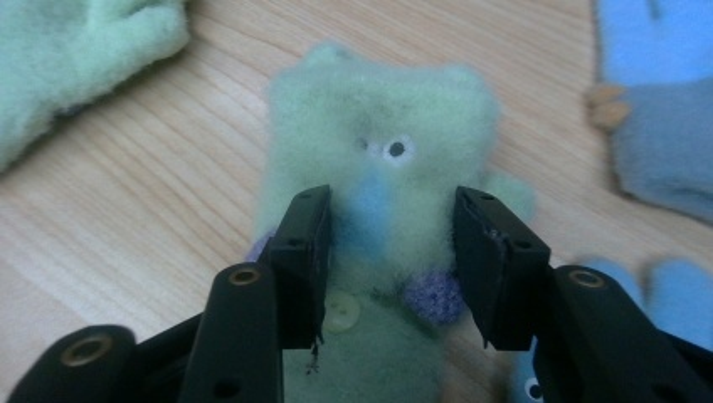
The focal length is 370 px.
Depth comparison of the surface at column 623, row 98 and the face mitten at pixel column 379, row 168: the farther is the surface at column 623, row 98.
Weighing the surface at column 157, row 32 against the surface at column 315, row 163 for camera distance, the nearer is the surface at column 315, row 163.
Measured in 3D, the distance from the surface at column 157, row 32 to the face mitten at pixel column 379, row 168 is 94 mm.
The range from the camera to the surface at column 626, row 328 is 53 mm.
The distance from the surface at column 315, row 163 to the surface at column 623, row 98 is 114 mm.
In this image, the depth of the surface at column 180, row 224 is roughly 118 mm.
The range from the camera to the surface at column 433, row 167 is 91 mm.
